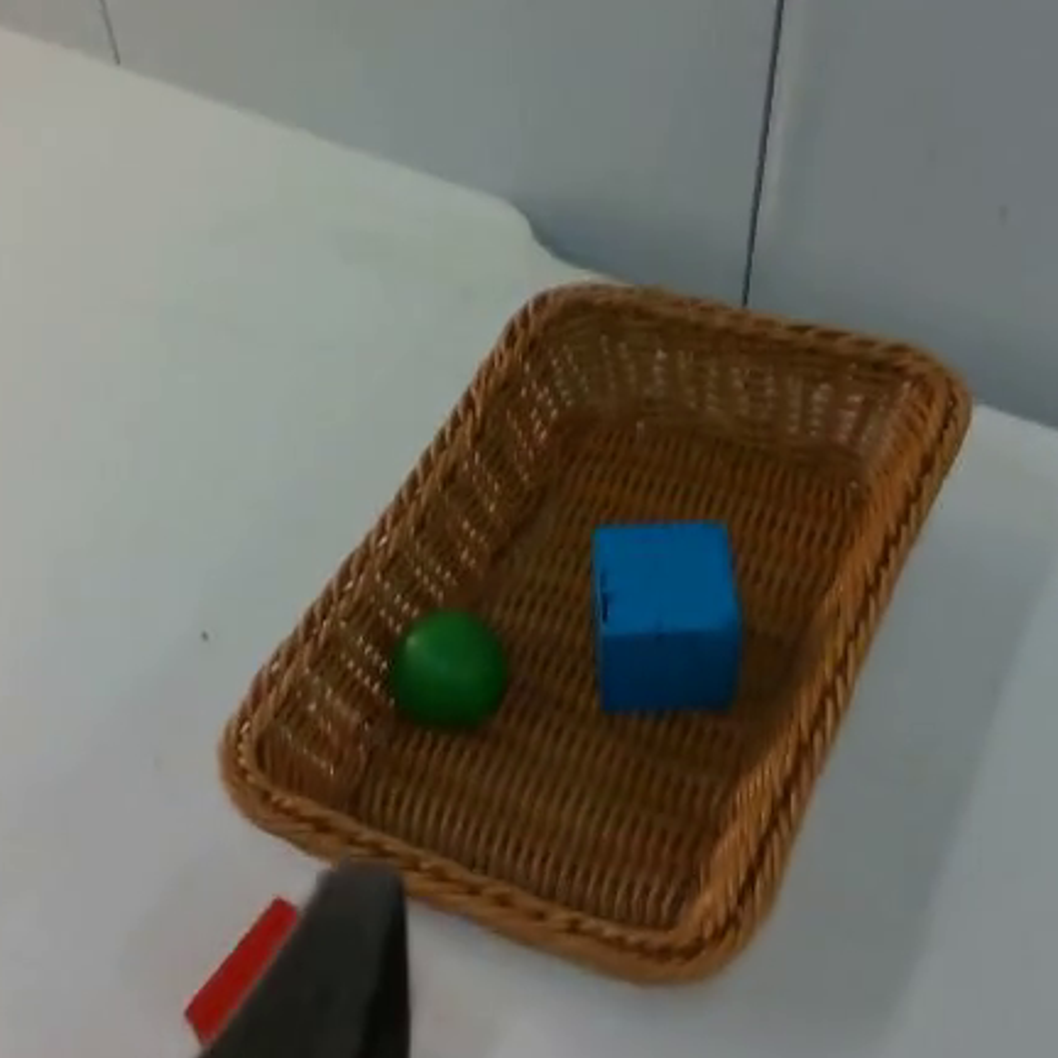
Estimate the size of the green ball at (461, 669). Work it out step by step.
Actual size ≈ 4.3 cm
Edge pixels: (390, 669), (508, 669)
Size in pixels = 508 − 390 = 118 px
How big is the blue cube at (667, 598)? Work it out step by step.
Actual size ≈ 6.9 cm
Edge pixels: (667, 525), (667, 709)
Size in pixels = 709 − 525 = 184 px
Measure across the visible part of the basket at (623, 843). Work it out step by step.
Actual size ≈ 18.6 cm
Edge pixels: (387, 509), (847, 698)
Size in pixels = √((847 − 387)² + (698 − 509)²) = 497 px
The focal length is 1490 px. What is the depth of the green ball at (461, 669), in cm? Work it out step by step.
Distance from the camera = focal length × actual size / size in pixels = 1490 × 4.3 / 118 = 54.3 cm
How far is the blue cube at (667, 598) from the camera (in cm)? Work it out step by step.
Distance from the camera = focal length × actual size / size in pixels = 1490 × 6.9 / 184 = 55.9 cm
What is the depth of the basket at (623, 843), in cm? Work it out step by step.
Distance from the camera = focal length × actual size / size in pixels = 1490 × 18.6 / 497 = 55.8 cm
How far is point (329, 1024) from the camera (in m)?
0.089
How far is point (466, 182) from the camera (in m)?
0.795
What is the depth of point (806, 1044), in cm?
49.6
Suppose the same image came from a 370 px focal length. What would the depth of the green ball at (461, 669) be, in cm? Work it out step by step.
Distance from the camera = focal length × actual size / size in pixels = 370 × 4.3 / 118 = 13.5 cm
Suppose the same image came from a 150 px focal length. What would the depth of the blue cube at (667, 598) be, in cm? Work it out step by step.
Distance from the camera = focal length × actual size / size in pixels = 150 × 6.9 / 184 = 5.6 cm
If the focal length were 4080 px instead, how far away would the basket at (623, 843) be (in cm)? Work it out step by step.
Distance from the camera = focal length × actual size / size in pixels = 4080 × 18.6 / 497 = 152.7 cm
